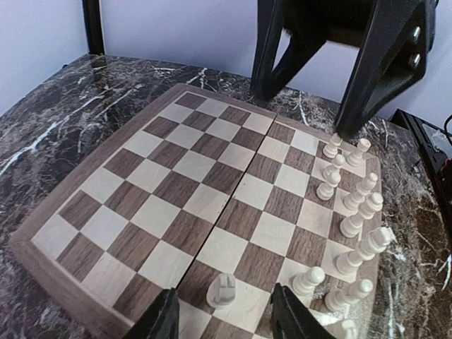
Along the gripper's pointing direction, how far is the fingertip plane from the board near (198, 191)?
approximately 11.5 cm
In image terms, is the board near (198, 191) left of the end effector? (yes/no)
yes
